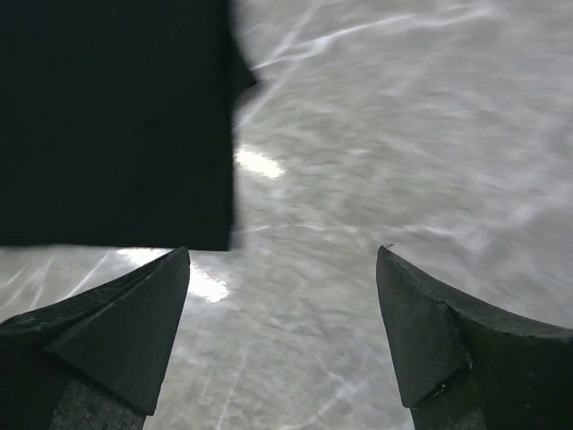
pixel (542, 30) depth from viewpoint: 28.8 centimeters
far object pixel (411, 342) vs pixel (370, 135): pixel (370, 135)
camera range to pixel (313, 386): 29.4 centimeters
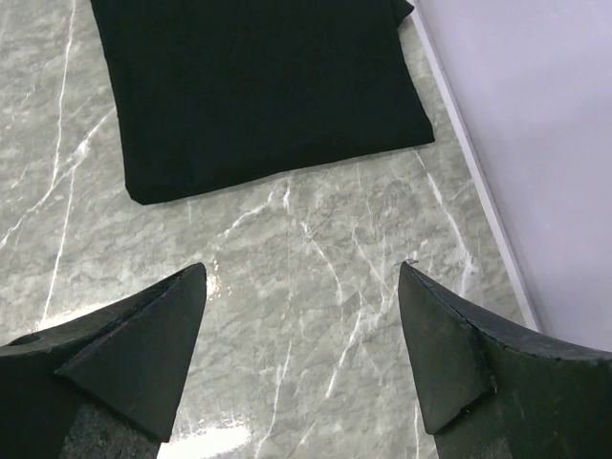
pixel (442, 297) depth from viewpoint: 10.6 centimeters
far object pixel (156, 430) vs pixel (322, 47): pixel (322, 47)
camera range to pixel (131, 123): 35.7 centimeters
